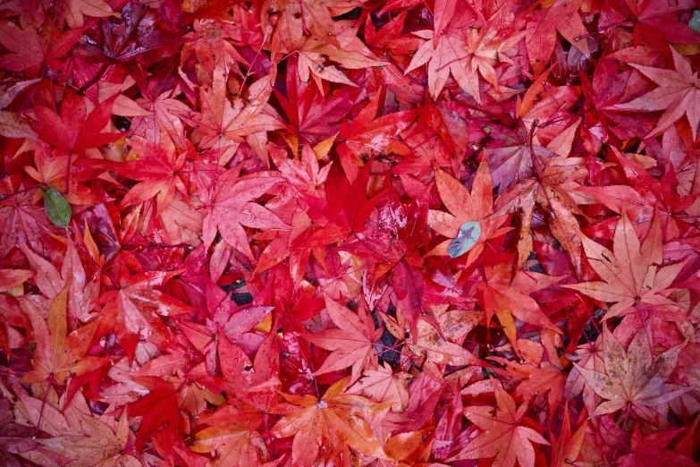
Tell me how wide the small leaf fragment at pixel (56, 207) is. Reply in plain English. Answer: I'd estimate 15 mm.
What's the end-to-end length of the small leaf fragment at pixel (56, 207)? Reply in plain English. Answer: It's 28 mm long.
